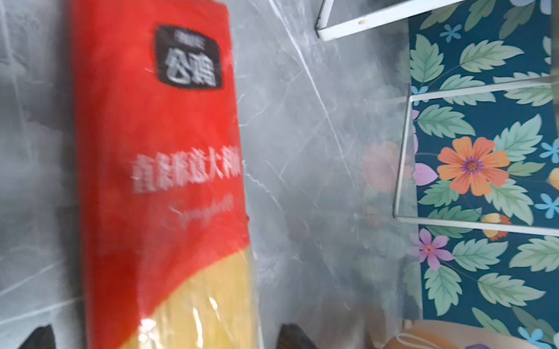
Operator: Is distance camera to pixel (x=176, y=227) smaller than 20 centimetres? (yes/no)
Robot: Yes
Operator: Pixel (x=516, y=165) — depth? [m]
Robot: 0.663
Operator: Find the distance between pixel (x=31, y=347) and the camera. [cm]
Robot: 7.0
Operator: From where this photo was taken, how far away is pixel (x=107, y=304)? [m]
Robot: 0.105
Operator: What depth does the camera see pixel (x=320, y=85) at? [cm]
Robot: 31.9
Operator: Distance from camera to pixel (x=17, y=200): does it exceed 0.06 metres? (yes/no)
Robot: Yes
